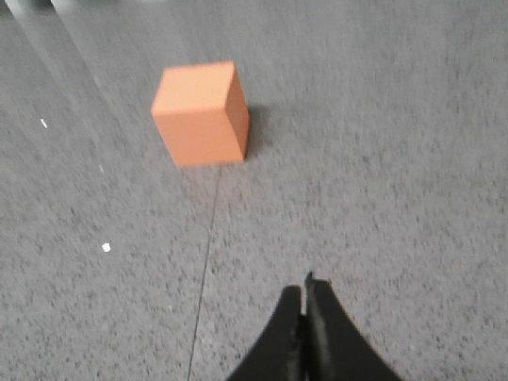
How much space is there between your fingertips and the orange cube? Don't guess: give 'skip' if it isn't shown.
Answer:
10.7 inches
